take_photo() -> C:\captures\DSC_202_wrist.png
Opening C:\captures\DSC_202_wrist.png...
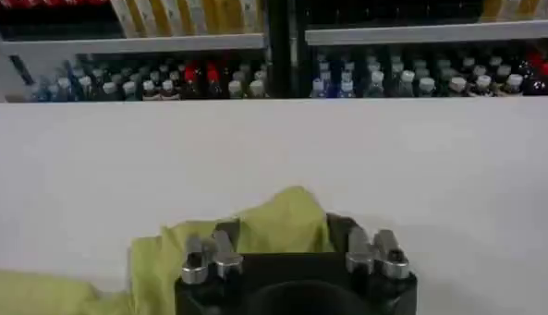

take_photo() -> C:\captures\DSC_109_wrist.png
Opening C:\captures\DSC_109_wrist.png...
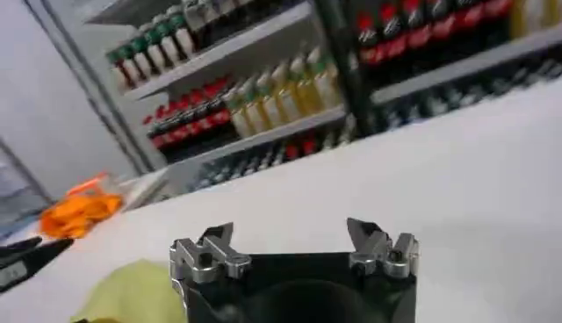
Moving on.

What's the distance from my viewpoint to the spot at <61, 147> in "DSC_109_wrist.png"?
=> Depth: 89.5 inches.
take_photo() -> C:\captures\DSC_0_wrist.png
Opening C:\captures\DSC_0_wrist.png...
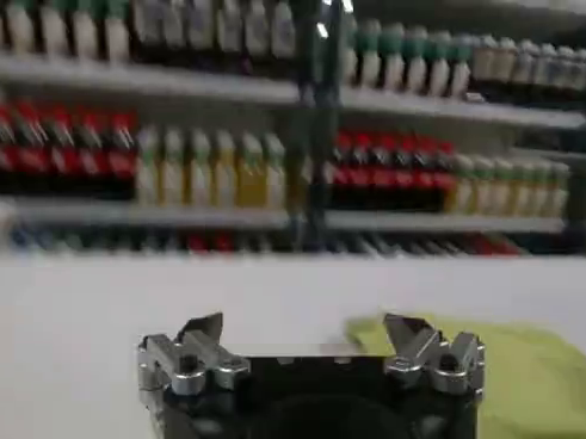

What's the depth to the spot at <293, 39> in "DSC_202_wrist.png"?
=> Roughly 29.8 inches.
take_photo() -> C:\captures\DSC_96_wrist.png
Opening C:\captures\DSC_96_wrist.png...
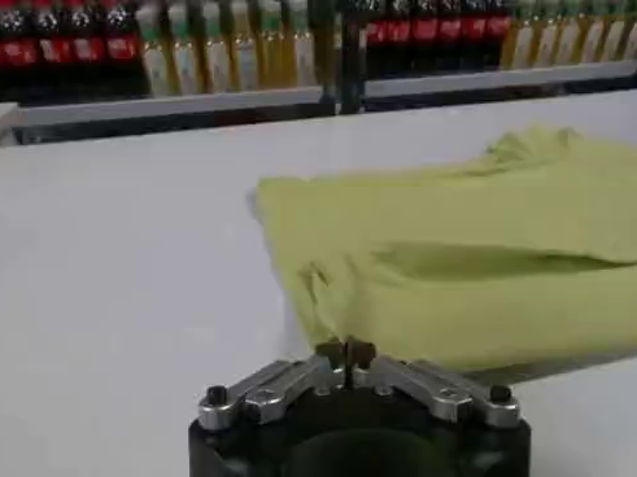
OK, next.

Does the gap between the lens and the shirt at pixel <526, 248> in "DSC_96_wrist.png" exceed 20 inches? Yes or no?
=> No
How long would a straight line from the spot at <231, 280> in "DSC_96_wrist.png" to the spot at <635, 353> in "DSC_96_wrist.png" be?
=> About 10.4 inches, straight-line.
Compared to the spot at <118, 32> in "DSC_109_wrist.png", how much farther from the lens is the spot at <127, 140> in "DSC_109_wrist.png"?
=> It's 15.1 inches farther away.
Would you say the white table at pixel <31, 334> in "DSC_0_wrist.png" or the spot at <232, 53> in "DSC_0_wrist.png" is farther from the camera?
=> The farther one is the spot at <232, 53> in "DSC_0_wrist.png".
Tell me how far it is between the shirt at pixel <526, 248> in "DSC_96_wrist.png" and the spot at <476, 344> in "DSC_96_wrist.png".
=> approx 4.4 inches
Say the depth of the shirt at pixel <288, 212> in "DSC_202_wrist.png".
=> I'd say 9.4 inches.
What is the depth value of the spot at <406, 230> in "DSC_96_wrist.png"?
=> It's about 14.2 inches away.
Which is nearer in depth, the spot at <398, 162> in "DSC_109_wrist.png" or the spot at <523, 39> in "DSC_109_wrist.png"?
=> The spot at <398, 162> in "DSC_109_wrist.png" is nearer the lens.
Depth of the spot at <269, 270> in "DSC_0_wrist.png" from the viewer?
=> That's 23.9 inches.
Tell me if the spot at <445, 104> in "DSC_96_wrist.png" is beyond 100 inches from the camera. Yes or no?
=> No
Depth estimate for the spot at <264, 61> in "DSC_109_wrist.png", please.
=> I'd estimate 53.0 inches.
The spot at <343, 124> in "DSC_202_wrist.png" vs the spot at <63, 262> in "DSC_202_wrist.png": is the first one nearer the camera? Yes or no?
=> No
